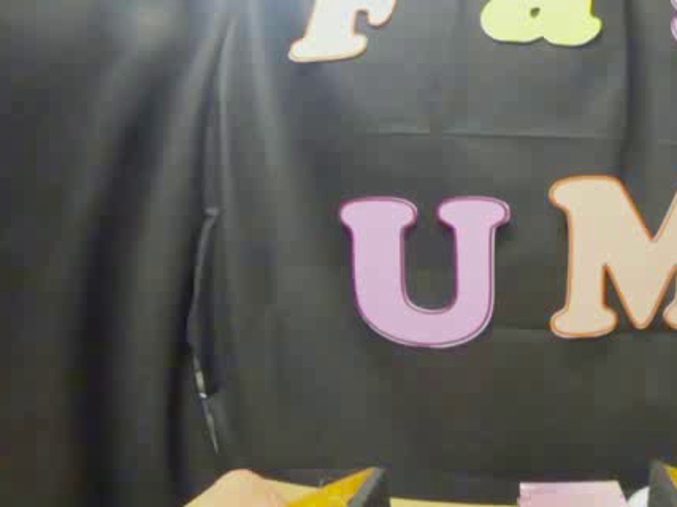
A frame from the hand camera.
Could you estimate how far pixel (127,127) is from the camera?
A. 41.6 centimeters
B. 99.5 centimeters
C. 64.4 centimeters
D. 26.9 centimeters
B

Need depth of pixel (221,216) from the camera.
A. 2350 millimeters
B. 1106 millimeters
B

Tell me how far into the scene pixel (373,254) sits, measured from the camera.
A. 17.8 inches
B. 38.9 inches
B

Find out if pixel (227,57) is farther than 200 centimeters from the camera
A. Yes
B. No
B

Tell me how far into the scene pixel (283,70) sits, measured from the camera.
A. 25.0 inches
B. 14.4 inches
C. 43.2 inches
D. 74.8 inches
C

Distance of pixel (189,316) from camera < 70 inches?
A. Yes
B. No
A

